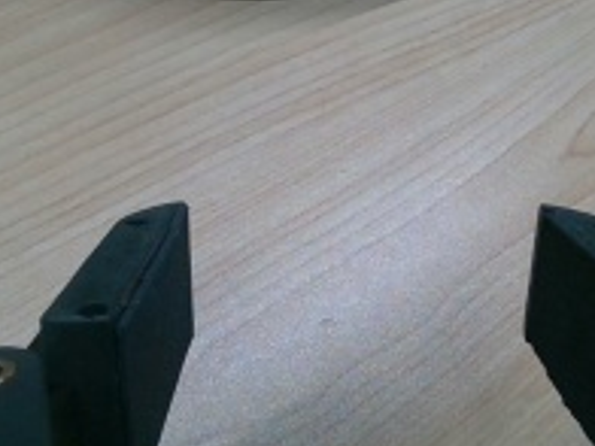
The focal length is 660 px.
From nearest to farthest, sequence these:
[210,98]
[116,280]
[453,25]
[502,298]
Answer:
[116,280] → [502,298] → [210,98] → [453,25]

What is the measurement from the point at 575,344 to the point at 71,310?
64 mm

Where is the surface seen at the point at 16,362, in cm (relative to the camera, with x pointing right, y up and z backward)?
(-2.9, -1.5, -6.9)

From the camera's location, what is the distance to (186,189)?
0.161 meters

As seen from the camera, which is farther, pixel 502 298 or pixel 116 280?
pixel 502 298

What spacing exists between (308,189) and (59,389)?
0.099 metres

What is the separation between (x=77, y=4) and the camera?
204 millimetres

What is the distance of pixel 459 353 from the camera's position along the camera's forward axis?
5.40 inches

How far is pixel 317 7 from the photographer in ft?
0.686

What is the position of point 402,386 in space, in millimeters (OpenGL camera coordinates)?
(21, -33, -132)

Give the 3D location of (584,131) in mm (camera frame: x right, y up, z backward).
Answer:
(78, 25, -179)

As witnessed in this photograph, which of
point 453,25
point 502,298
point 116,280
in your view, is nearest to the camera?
point 116,280

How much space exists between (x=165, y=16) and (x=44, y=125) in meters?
0.055

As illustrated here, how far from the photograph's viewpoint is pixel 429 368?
0.135 metres

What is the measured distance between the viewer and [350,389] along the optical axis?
0.131 meters

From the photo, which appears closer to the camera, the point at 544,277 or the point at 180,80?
the point at 544,277

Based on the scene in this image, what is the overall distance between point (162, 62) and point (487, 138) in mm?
94

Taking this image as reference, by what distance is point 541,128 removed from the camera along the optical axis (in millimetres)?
179

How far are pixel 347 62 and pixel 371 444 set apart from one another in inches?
4.42

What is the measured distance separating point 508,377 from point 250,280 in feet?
0.189

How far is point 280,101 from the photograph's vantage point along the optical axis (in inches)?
7.14

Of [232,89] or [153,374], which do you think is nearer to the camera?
[153,374]

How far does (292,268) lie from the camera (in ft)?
0.486
